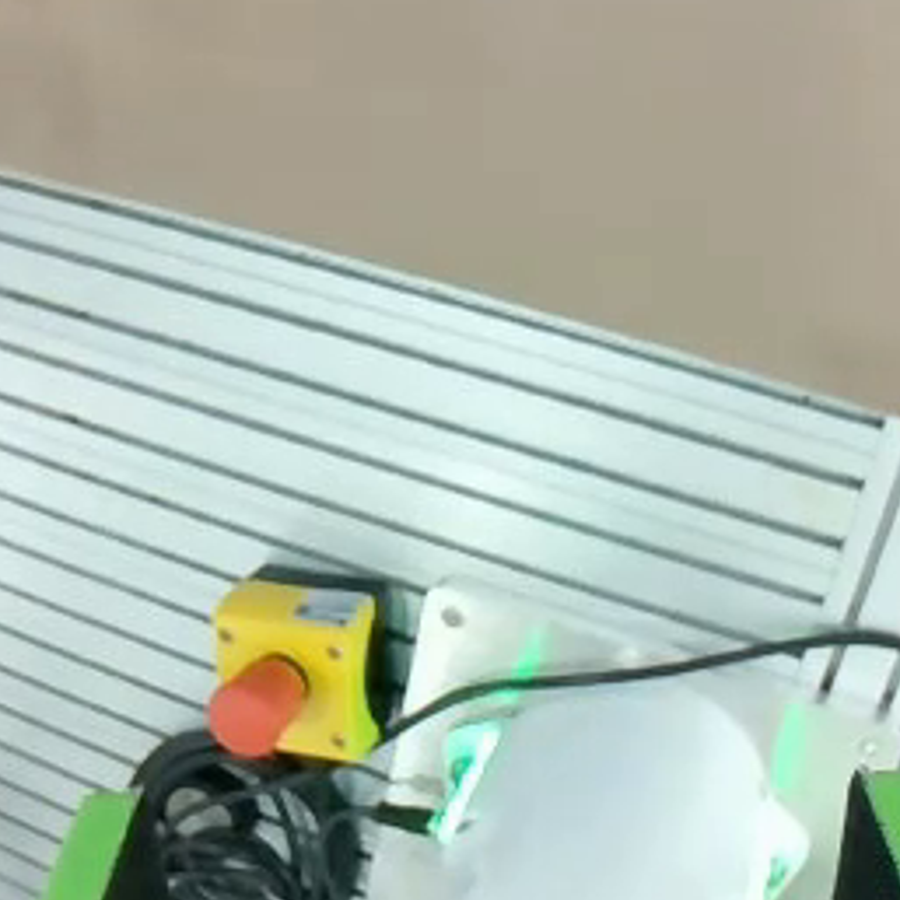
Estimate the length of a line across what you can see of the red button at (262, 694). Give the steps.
True size ≈ 5.0 cm
Endpoints: (229, 747), (285, 658)
Size in the image = sqrt((285 - 229)^2 + (747 - 658)^2) = 105 px
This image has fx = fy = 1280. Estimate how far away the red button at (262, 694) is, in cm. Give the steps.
Distance from the camera = focal length * true size / size in the image = 1280 * 5.0 / 105 = 61.0 cm
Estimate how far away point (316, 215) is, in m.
0.43
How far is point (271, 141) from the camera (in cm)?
42.6
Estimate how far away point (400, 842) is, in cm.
66.8
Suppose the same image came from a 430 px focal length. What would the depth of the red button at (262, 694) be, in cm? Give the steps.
Distance from the camera = focal length * true size / size in the image = 430 * 5.0 / 105 = 20.5 cm
